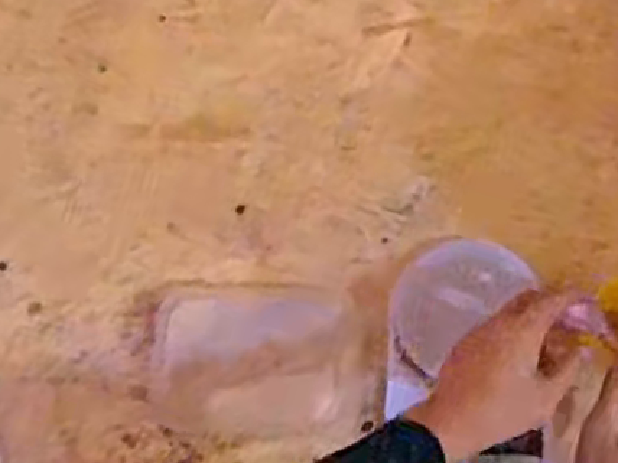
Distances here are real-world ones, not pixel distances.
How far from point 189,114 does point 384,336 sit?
0.290 metres

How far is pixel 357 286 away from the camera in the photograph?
2.556 ft

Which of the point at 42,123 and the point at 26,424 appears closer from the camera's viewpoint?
the point at 26,424

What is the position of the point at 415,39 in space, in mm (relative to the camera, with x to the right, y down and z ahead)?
(102, -184, 857)

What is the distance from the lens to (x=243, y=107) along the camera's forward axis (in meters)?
0.865

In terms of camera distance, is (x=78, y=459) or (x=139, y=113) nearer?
(x=78, y=459)

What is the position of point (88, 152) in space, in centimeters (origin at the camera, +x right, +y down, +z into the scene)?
(-20.7, -7.5, 86.8)

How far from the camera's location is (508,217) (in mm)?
821

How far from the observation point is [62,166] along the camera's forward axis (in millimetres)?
865

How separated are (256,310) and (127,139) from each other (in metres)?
0.219

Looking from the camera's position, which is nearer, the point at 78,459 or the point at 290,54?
the point at 78,459

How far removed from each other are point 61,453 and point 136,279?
6.38 inches

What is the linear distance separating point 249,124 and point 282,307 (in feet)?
0.612

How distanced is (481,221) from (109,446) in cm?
38.4

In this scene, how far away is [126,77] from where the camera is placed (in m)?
0.895

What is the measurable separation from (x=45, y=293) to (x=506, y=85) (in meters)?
0.466

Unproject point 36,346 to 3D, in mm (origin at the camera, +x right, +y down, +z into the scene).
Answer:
(-238, 102, 813)

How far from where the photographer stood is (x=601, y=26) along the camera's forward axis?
0.845 meters

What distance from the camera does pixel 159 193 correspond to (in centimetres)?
84.6

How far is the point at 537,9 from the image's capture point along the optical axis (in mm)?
857

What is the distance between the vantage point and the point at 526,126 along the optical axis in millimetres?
840
